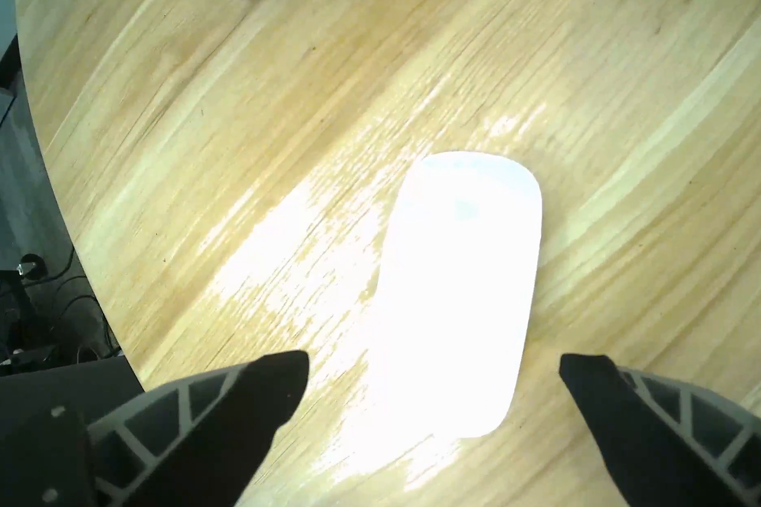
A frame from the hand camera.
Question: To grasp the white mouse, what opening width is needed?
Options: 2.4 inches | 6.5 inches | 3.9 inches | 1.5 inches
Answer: 2.4 inches

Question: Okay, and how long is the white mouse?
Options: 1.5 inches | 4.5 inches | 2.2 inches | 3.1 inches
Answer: 4.5 inches

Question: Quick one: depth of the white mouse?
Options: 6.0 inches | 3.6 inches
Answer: 6.0 inches

